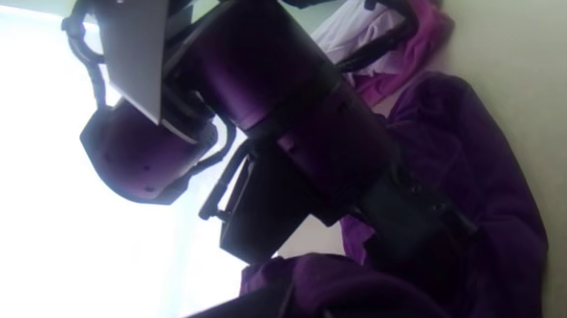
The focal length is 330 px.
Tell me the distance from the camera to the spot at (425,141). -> Around 23.4 centimeters.
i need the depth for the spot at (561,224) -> Close to 14.3 centimeters.
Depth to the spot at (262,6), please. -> 14.7 centimeters, roughly.
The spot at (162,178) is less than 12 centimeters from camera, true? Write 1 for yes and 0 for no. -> 0
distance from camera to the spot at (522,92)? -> It's 19.8 centimeters away.
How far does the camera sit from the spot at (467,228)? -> About 14.2 centimeters from the camera.
